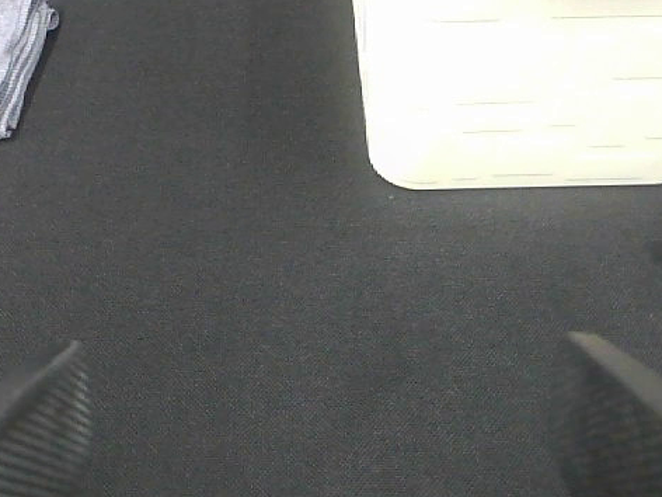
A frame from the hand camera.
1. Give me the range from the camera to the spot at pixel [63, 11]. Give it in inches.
Approximately 22.7 in.
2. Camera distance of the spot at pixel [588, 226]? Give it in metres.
Approximately 0.456 m.
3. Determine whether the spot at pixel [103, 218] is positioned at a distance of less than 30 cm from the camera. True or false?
false
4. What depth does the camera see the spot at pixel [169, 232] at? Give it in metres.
0.446 m, roughly.
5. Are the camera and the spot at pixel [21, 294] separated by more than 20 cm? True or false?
true
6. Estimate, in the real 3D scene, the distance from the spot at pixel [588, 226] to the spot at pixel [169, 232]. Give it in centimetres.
I'd say 26.9 cm.
